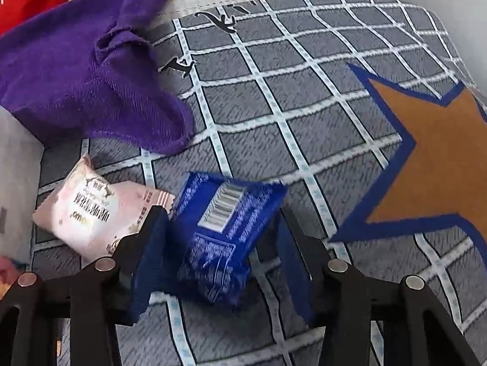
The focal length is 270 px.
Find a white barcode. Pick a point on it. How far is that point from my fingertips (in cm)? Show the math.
Where the fingertips would meet: pixel (223, 219), depth ~ 12.9 cm
White barcode: pixel (218, 213), depth ~ 10.8 cm
Ahead = object depth - fingertip depth = 10.8 - 12.9 = -2.1 cm
Right of the fingertips ~ -0.2 cm
Down from the fingertips ~ -0.8 cm
Total distance = sqrt(ahead**2 + right**2 + down**2) = sqrt((-2.1)**2 + (-0.2)**2 + (-0.8)**2) = 2.3 cm
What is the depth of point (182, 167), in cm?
14.4
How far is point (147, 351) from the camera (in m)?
0.09
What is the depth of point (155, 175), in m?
0.14
